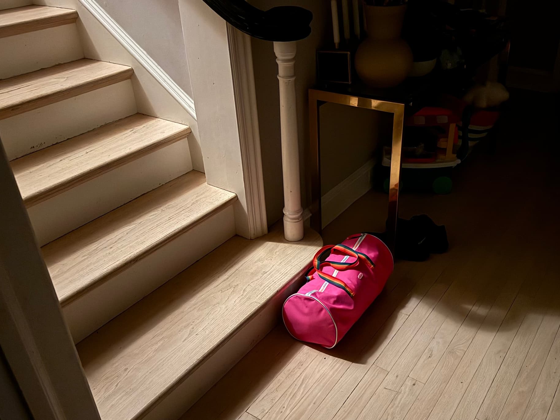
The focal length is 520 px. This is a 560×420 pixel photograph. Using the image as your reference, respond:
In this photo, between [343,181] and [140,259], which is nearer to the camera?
[140,259]

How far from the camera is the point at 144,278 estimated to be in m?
1.74

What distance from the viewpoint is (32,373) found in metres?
0.98

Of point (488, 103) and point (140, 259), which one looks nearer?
point (140, 259)

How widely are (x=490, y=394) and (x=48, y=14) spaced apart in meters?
2.18

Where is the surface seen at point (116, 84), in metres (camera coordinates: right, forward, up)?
(-0.67, 2.13, 0.51)

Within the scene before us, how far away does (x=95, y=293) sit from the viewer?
5.18ft

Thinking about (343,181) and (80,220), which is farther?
(343,181)

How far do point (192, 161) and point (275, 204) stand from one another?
40 cm

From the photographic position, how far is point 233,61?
1.67 meters

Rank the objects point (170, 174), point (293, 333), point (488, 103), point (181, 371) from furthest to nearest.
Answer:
point (488, 103) → point (170, 174) → point (293, 333) → point (181, 371)

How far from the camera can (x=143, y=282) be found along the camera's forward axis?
1.74 meters

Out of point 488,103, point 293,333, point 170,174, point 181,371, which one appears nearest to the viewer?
point 181,371

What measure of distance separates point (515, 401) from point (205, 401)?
2.98 ft

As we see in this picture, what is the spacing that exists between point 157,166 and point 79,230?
0.39 m

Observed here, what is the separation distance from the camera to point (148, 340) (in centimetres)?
158

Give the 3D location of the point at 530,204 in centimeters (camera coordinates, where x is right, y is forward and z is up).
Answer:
(117, 241, 3)

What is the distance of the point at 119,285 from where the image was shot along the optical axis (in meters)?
1.65

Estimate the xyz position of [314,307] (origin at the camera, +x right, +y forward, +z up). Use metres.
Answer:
(0.11, 1.67, -0.31)

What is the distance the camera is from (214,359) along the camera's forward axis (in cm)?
159

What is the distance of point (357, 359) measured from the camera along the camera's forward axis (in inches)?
65.9

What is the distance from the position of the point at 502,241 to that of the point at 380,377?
36.6 inches

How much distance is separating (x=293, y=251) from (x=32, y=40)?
1353 millimetres
